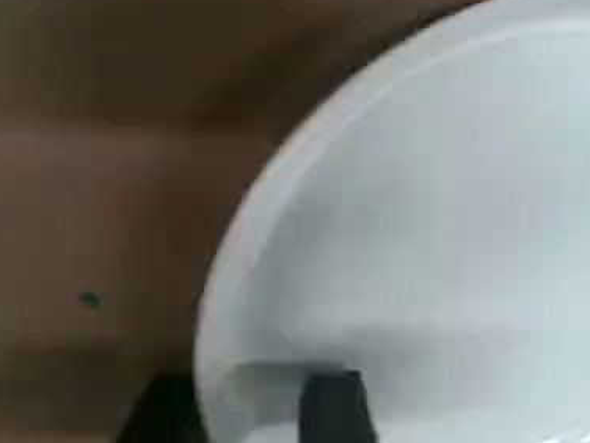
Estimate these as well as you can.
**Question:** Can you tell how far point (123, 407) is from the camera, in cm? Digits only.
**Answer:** 16.8

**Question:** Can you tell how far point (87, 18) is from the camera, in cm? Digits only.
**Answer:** 12.8

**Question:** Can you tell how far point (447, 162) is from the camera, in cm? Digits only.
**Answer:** 14.9

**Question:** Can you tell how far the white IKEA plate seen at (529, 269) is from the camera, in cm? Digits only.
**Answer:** 16.6

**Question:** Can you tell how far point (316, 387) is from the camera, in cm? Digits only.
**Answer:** 15.4

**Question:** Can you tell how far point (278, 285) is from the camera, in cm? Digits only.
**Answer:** 15.2

